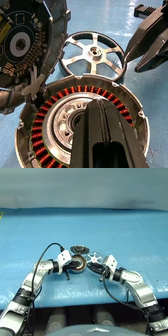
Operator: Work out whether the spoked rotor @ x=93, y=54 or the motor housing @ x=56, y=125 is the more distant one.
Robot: The spoked rotor.
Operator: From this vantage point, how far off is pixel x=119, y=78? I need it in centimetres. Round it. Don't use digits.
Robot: Sixteen centimetres.
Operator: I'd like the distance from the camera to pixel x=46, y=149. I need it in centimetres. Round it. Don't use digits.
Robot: Ten centimetres.
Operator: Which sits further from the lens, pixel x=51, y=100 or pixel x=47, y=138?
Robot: Pixel x=51, y=100.
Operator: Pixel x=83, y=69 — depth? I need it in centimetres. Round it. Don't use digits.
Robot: Nineteen centimetres.
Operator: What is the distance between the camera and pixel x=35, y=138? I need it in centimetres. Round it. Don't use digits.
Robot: Ten centimetres.
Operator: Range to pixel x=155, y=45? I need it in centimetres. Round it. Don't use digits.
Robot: Ten centimetres.
